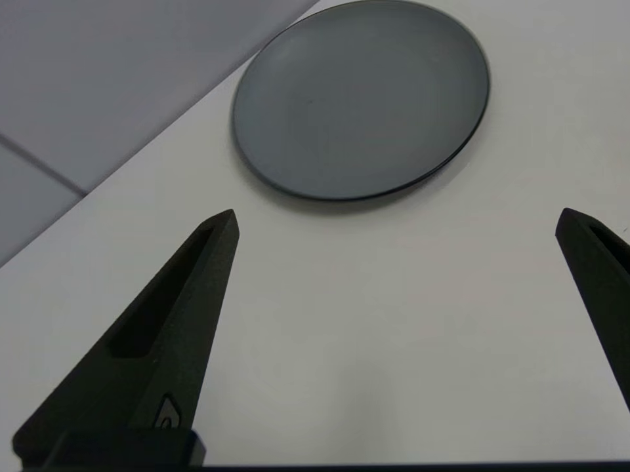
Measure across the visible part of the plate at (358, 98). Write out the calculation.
True size: about 23.1 cm
Edge pixels: (231, 124), (490, 79)
Size in the image = sqrt((490 - 231)^2 + (124 - 79)^2) = 263 px
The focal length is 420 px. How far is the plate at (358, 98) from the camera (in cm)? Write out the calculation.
Distance = focal length * true size / size in the image = 420 * 23.1 / 263 = 36.9 cm
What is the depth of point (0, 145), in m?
0.33
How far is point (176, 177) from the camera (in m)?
0.40
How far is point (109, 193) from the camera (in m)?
0.40
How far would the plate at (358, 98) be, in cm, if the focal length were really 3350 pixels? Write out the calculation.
Distance = focal length * true size / size in the image = 3350 * 23.1 / 263 = 294.2 cm
